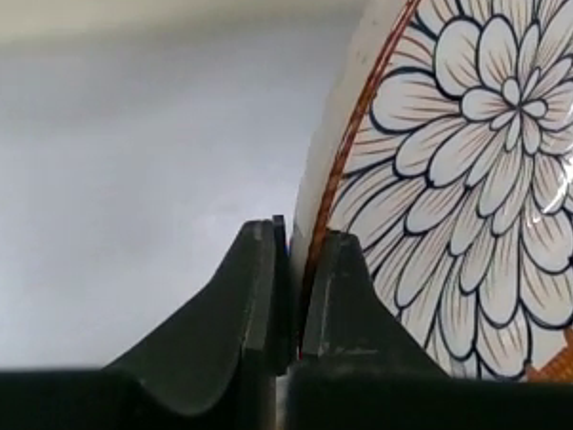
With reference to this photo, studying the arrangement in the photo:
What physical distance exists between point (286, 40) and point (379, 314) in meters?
0.283

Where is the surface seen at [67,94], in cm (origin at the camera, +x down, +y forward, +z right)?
(-5.2, 32.3, -9.3)

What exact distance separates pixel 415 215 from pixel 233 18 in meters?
0.183

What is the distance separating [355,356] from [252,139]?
29.3 cm

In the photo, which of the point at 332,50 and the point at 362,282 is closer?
the point at 362,282

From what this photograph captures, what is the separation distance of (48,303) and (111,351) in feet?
0.128

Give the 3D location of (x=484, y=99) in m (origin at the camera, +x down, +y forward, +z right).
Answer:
(-0.031, 0.196, 0.053)

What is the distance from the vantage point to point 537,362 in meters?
0.242

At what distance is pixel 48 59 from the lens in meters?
0.314

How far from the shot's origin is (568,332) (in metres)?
0.244

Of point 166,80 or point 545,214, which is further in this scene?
point 166,80

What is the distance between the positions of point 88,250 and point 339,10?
0.549 ft

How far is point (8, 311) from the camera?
337 mm

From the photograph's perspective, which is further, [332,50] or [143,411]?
[332,50]

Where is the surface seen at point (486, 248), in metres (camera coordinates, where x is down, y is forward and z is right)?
(0.010, 0.223, 0.060)

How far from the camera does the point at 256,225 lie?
14.4 centimetres

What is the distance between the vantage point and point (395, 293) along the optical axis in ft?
0.656

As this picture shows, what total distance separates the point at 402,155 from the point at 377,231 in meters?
0.020

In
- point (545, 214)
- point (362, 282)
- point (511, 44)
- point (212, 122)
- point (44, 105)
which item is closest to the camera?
point (362, 282)

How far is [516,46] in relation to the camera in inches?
7.61

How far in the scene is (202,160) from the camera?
362 mm

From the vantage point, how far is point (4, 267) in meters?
0.331

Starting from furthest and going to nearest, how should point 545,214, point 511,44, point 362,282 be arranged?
1. point 545,214
2. point 511,44
3. point 362,282
